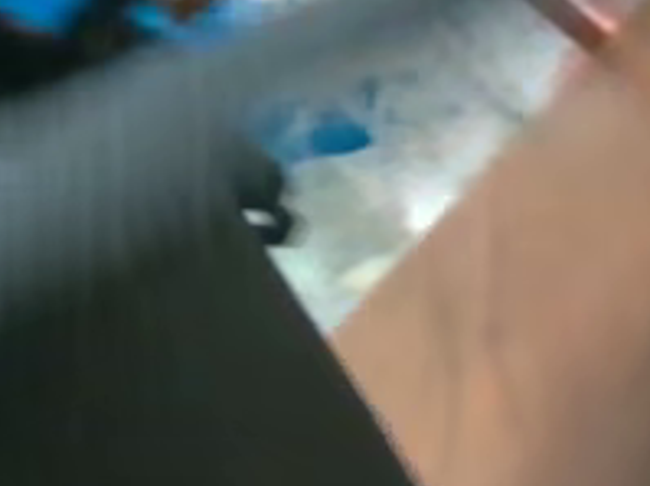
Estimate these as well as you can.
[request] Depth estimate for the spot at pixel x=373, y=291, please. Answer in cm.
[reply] approximately 102.6 centimetres
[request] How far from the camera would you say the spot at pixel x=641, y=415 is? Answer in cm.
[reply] approximately 46.0 centimetres
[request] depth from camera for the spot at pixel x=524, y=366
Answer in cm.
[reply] approximately 60.8 centimetres
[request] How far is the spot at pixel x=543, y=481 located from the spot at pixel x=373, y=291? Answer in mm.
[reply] approximately 534 millimetres
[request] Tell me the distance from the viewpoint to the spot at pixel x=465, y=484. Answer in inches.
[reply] approximately 22.6 inches
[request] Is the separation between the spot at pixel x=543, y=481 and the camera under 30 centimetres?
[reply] no
